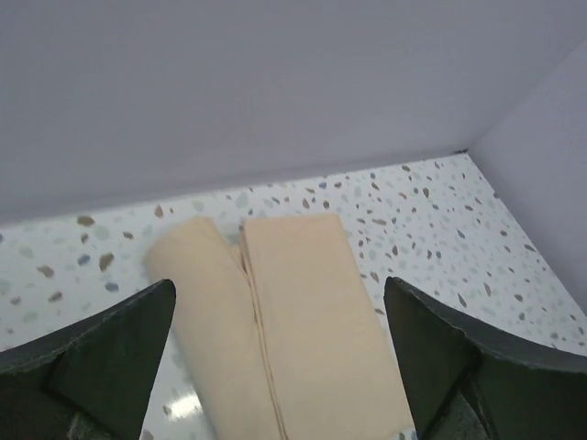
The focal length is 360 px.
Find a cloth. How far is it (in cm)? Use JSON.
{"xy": [290, 359], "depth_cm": 43.5}
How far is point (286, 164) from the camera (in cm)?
61.1
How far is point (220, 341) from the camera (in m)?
0.415
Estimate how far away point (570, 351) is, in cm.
65.5
